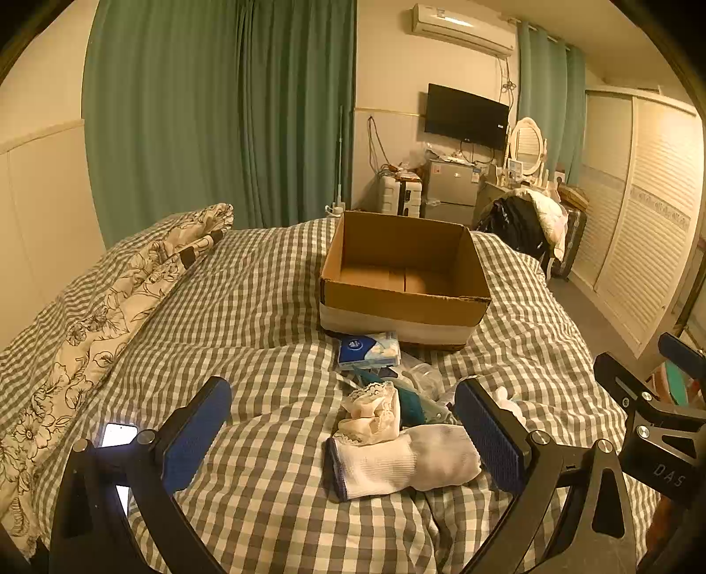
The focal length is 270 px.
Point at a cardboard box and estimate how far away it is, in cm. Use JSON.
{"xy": [408, 276], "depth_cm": 47.7}
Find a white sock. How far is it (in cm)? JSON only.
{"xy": [427, 457], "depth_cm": 17.7}
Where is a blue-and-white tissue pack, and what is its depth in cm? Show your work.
Position in the image: (378, 349)
Edges: (338, 353), (399, 348)
Apparent span = sqrt((399 - 338)**2 + (353 - 348)**2) = 61 px
Physical span ~ 7.3 cm
Depth = focal length * physical span / apparent span = 270 * 7.3 / 61 = 32.3 cm
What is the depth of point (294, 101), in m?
1.700
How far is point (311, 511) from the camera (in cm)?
14.9
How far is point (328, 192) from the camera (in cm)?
215.9
